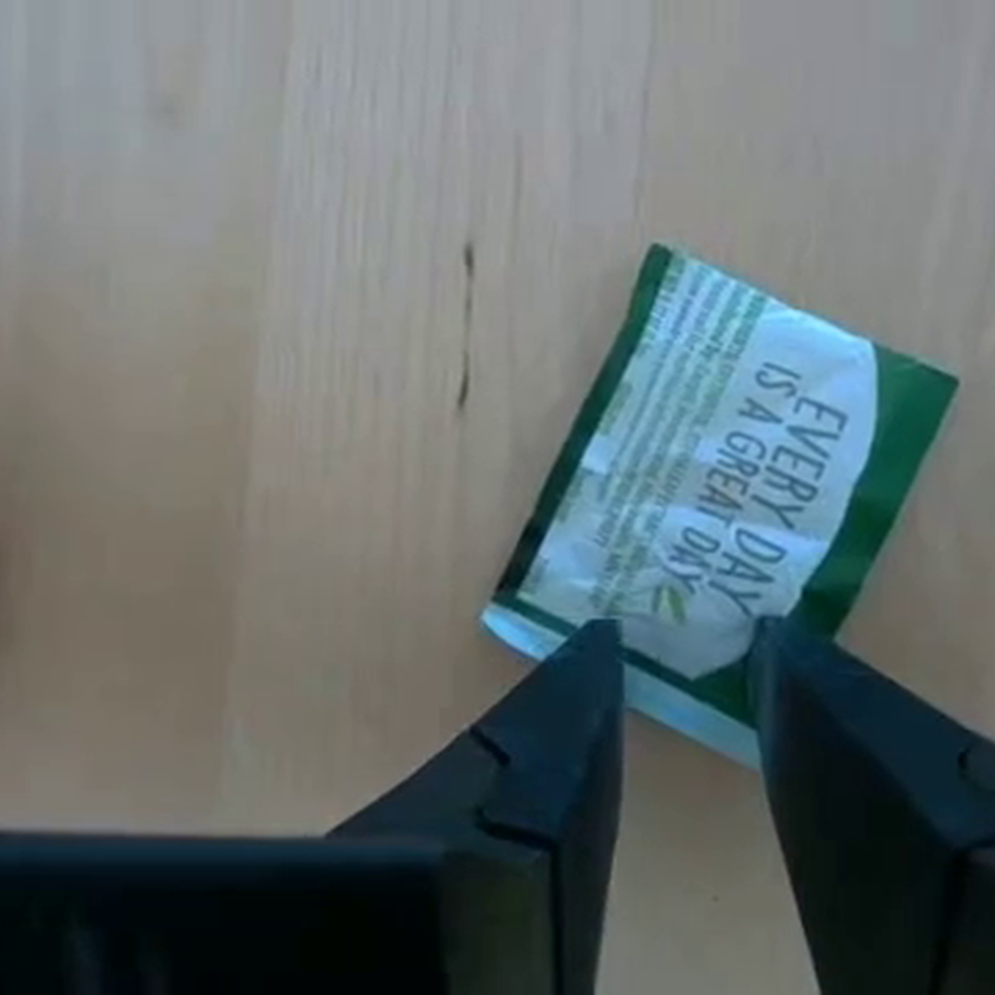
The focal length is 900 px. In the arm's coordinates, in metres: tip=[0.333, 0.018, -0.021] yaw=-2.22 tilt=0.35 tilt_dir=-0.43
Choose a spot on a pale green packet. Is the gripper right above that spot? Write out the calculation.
Pale green packet: at (758, 418)
Where the gripper would land: (662, 662)
Gap right in the image: about 0.011 m
Gap up in the image: about 0.028 m
Image right, in the arm's axes = (cos(yaw), sin(yaw)) = (cos(-2.22), sin(-2.22)) = (-0.605, -0.797)
Image up, in the arm's axes = (-sin(yaw), cos(yaw)) = (0.797, -0.605)
Move = gap right * image right + gap up * image up = 0.011 * (-0.605, -0.797) + 0.028 * (0.797, -0.605) = (0.016, -0.026) m
Target = tip + move = (0.333, 0.018) + (0.016, -0.026) = (0.349, -0.008) m
Distance to move = sqrt(0.016^2 + (-0.026)^2) = 0.031 m
Lined up (within 0.02 m)? 0.031 >= 0.02, so no
